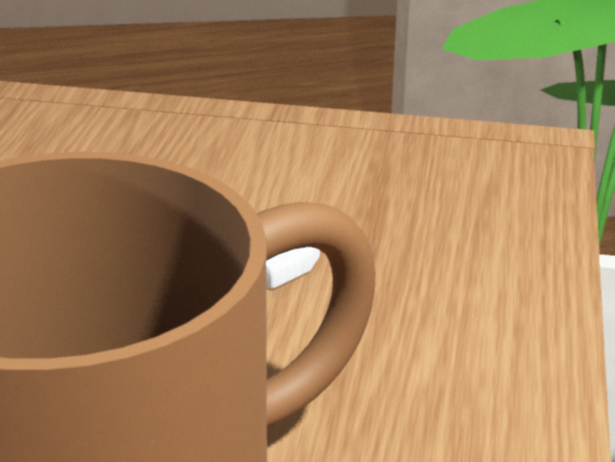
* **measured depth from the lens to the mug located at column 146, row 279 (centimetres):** 29
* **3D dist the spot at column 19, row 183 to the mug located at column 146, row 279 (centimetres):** 4
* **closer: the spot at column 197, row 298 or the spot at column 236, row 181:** spot at column 197, row 298
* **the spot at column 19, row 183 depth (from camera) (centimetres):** 27
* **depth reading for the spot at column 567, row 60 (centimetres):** 249
